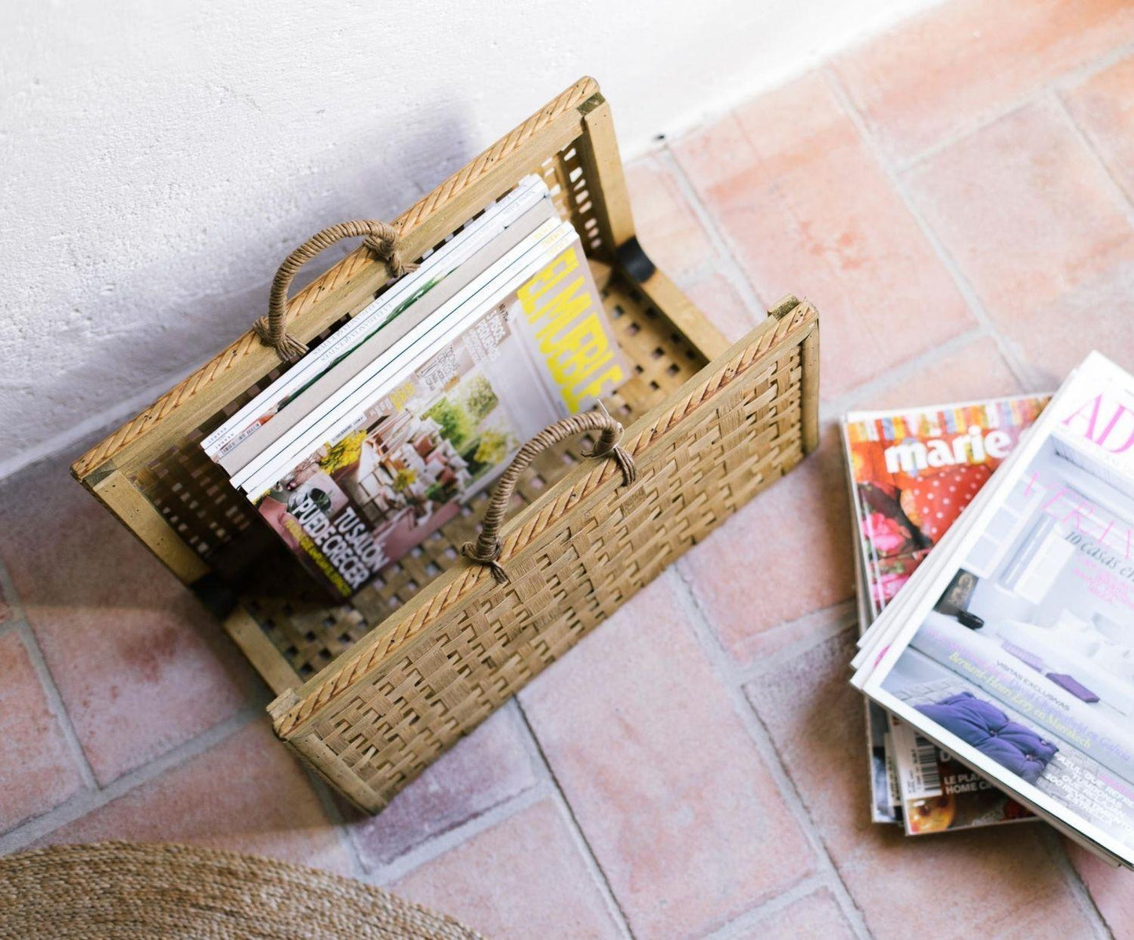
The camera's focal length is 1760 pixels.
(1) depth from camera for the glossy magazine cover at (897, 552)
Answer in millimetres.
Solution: It's about 1226 millimetres away.
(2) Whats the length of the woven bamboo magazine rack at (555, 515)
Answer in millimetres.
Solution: Approximately 420 millimetres.
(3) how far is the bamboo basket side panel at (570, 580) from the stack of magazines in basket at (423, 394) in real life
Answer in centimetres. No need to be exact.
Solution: Somewhere around 15 centimetres.
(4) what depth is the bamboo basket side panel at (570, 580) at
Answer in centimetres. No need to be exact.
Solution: It's 115 centimetres away.
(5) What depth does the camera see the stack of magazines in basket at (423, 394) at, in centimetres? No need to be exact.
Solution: Its depth is about 114 centimetres.
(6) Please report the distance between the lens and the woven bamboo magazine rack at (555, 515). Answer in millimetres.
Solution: 1057 millimetres, roughly.
